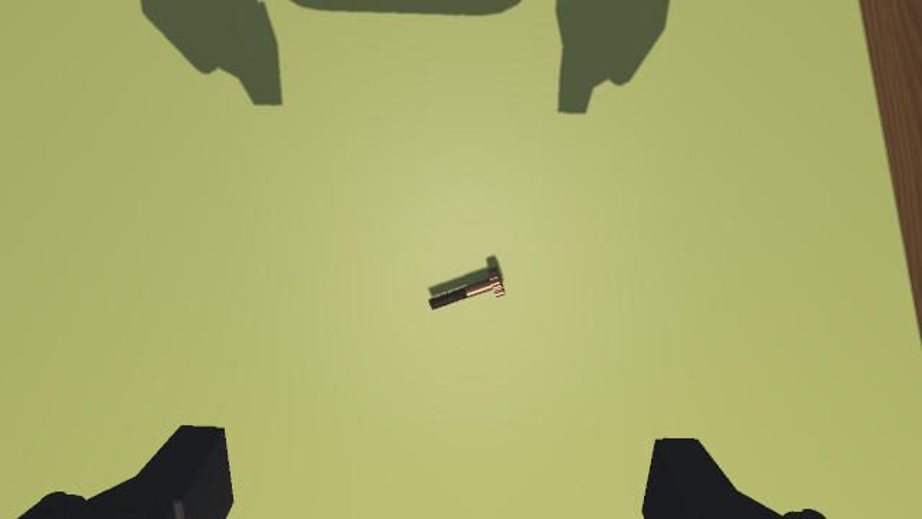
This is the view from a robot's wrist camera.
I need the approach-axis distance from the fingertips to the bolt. Still 14.0 centimetres.
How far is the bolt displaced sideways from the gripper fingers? 1.2 centimetres right to line up with the bolt.
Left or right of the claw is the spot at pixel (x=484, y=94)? Right, as far as I can tell.
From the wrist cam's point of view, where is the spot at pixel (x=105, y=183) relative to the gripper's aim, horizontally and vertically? 15.3 centimetres left and 3.7 centimetres up to line up with the spot at pixel (x=105, y=183).
